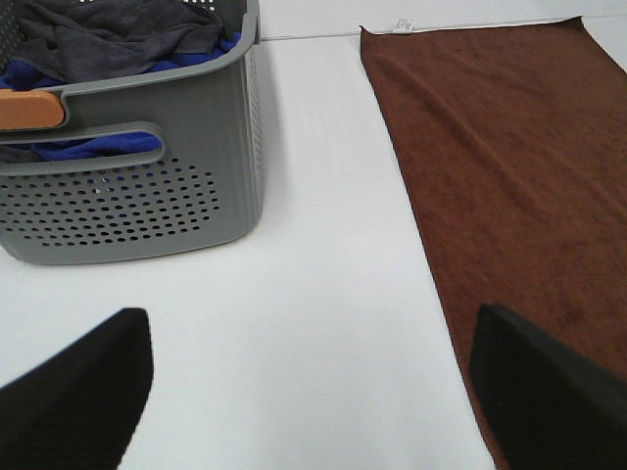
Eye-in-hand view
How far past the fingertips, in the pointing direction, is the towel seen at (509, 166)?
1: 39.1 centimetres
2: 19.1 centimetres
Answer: 1: 39.1 centimetres
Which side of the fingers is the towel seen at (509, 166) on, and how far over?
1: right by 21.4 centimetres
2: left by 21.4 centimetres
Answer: 1: right by 21.4 centimetres
